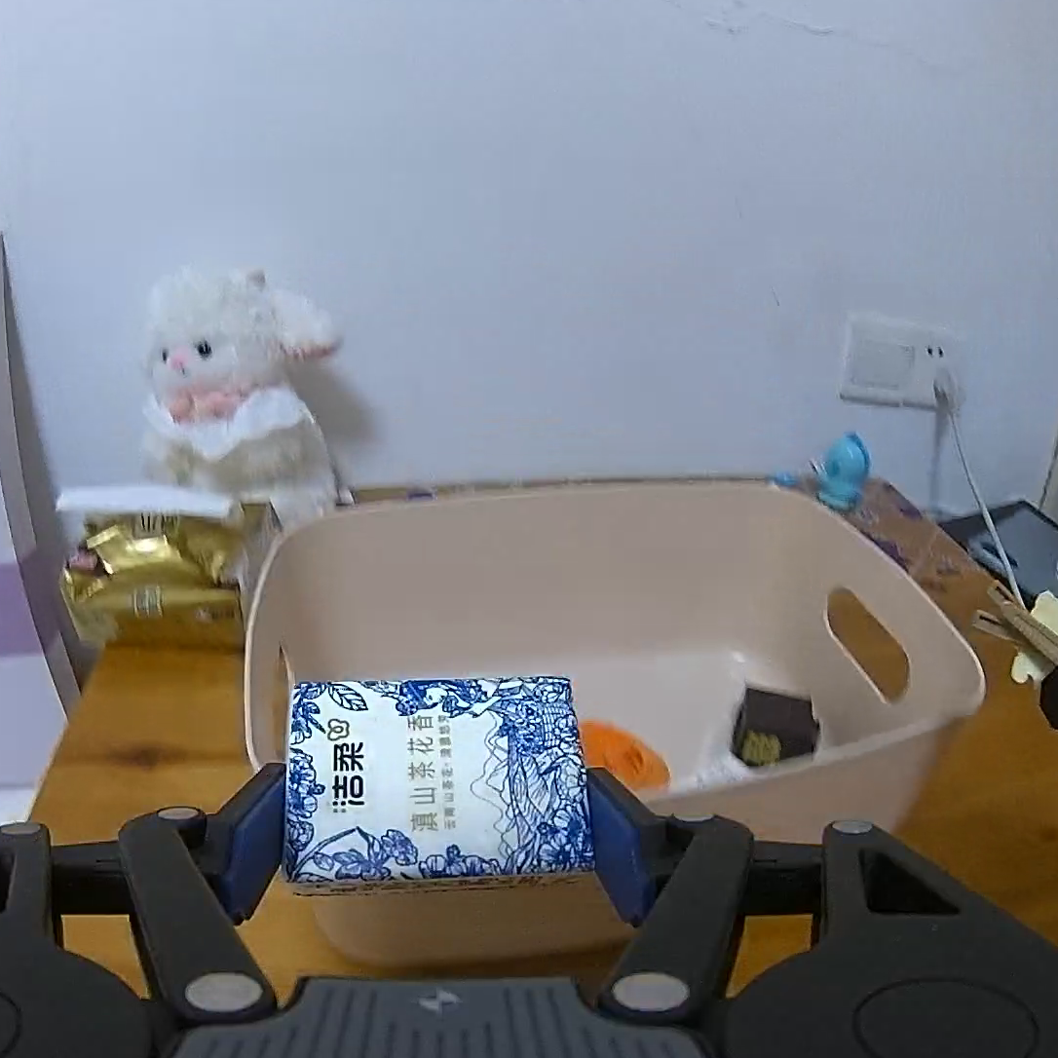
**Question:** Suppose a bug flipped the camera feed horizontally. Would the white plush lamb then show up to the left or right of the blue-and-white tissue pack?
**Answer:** right

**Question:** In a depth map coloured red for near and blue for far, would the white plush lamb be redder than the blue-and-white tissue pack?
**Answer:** no

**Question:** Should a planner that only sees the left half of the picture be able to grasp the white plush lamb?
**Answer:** yes

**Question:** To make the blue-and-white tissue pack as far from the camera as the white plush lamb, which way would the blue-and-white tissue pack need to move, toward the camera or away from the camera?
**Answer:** away from the camera

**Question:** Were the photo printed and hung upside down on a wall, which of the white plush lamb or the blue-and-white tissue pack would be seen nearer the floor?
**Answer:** the white plush lamb

